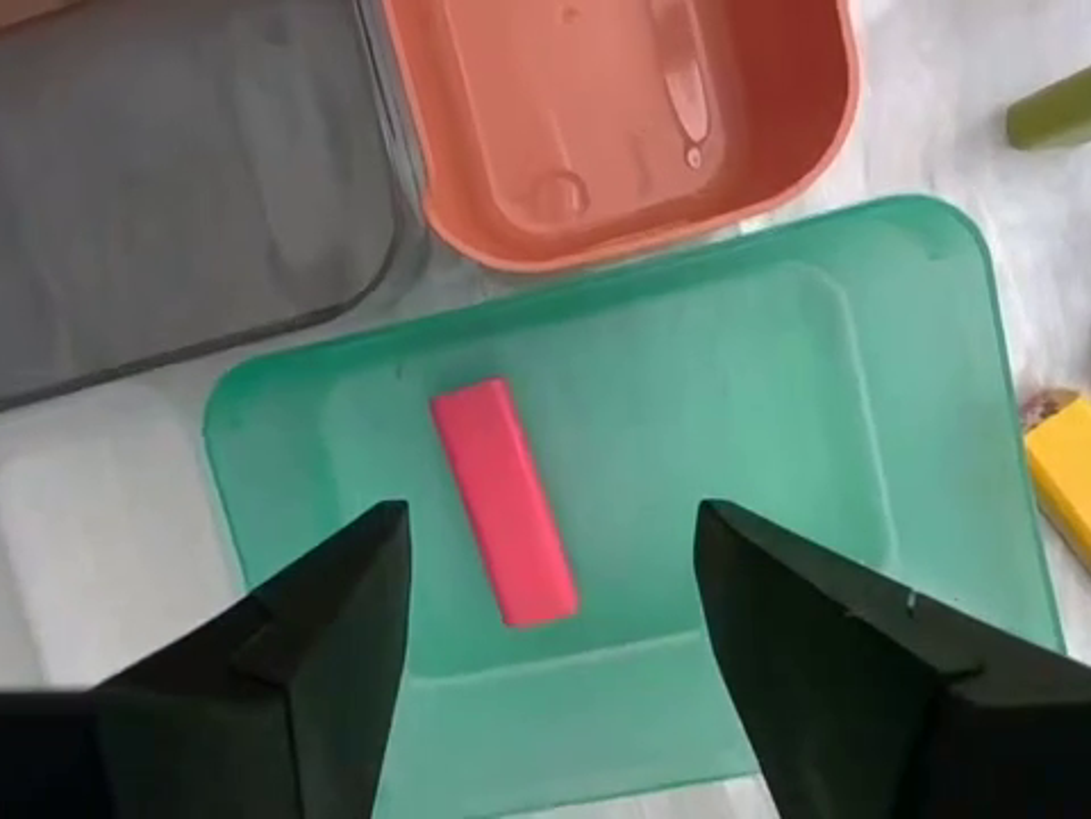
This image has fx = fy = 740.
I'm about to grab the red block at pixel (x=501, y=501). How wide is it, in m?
Approx. 0.025 m

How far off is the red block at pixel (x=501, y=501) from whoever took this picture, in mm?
Approx. 231 mm

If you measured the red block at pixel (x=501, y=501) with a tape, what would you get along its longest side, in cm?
Approx. 7.9 cm

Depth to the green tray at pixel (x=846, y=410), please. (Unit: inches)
Approx. 9.2 in

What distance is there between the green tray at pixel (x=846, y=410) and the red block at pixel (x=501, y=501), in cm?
Approx. 11.4 cm

